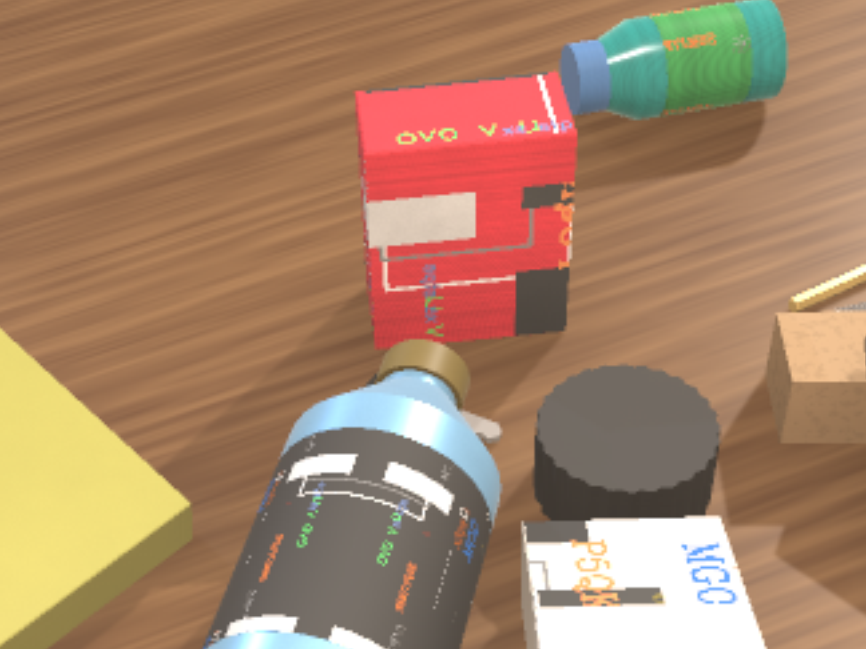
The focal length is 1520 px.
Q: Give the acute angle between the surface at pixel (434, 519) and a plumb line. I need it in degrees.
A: 49
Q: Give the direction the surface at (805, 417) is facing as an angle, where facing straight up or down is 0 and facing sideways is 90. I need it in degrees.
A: 90
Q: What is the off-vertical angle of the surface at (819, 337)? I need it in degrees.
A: 90
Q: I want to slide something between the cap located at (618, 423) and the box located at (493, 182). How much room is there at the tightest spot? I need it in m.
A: 0.050
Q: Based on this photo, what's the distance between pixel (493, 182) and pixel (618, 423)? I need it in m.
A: 0.094
